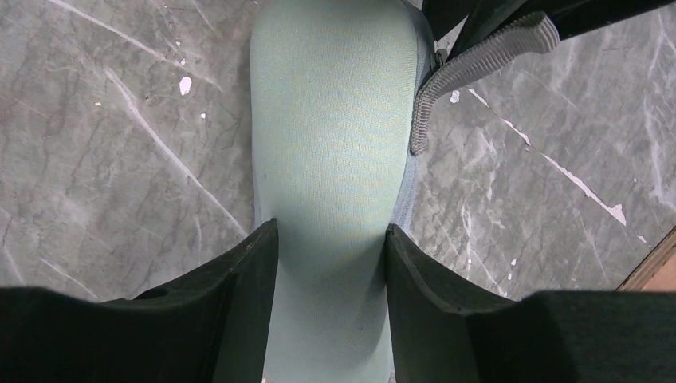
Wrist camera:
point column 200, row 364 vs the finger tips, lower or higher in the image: lower
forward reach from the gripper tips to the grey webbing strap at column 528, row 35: 3 centimetres
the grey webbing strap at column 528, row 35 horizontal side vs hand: right
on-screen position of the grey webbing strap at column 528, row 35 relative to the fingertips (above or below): above
